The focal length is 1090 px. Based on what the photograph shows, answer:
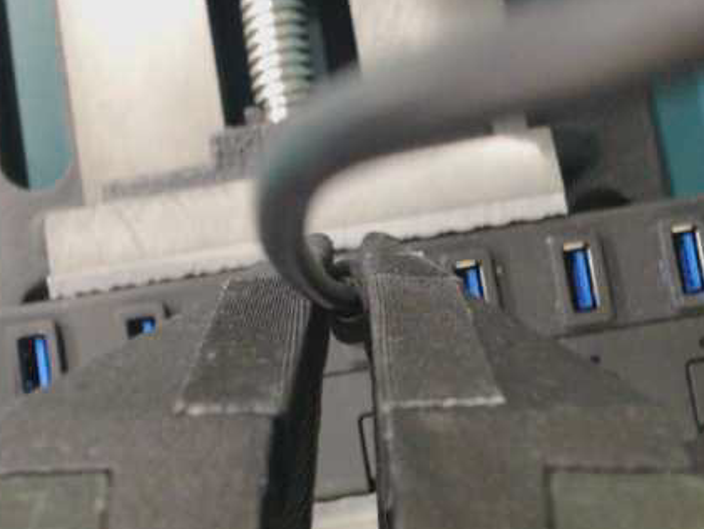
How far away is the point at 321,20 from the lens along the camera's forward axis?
9.96 inches

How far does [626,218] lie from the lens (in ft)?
0.68

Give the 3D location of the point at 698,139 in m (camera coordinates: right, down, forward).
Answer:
(0.084, -0.030, 0.263)

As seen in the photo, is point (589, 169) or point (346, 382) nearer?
point (346, 382)

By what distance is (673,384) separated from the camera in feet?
0.67

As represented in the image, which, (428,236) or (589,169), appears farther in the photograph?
(589,169)

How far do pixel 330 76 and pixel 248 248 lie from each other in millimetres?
61

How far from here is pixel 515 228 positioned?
20.8 cm

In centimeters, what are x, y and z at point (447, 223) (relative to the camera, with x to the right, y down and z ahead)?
(1.8, -0.8, 21.0)

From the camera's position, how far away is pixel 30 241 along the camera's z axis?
258mm

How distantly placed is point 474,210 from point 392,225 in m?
0.02

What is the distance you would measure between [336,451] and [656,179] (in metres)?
0.10

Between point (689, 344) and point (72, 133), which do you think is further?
point (72, 133)

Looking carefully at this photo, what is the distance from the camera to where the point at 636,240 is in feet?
0.68

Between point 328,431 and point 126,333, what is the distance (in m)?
0.04

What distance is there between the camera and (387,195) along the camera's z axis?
21.1 cm

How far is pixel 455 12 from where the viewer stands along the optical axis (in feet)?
0.78

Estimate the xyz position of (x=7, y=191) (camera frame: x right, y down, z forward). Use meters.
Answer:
(-0.082, -0.017, 0.261)

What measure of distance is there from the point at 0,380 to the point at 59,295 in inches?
0.77

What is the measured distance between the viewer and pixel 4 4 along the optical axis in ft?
0.91
